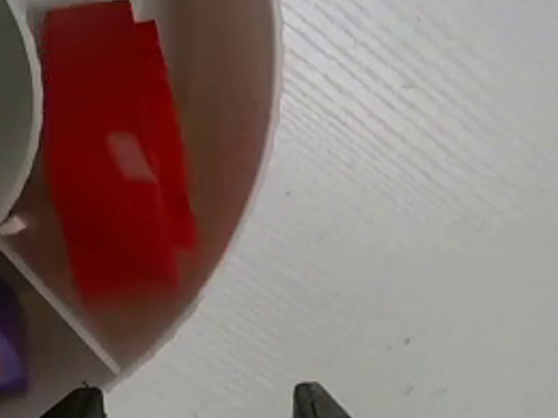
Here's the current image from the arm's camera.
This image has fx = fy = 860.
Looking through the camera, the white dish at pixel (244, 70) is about 17 cm away.
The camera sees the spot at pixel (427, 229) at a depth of 28 cm.
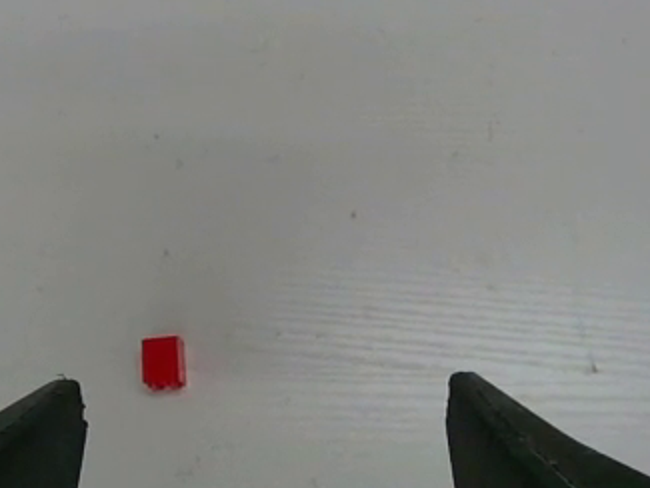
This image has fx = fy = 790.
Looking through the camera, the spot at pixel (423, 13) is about 40 cm away.
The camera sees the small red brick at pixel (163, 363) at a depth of 33 cm.
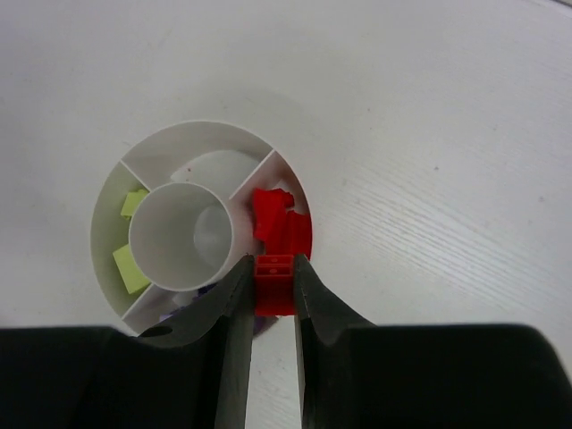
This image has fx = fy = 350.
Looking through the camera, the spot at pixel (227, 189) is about 30 cm away.
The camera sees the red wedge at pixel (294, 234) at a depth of 23 cm.
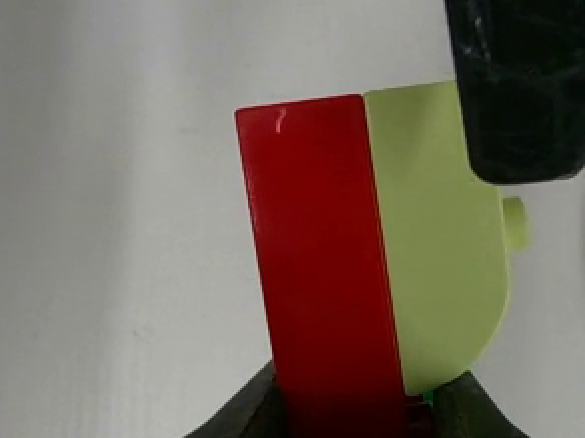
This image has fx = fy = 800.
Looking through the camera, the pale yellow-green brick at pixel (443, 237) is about 12 cm away.
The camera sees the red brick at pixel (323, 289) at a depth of 12 cm.
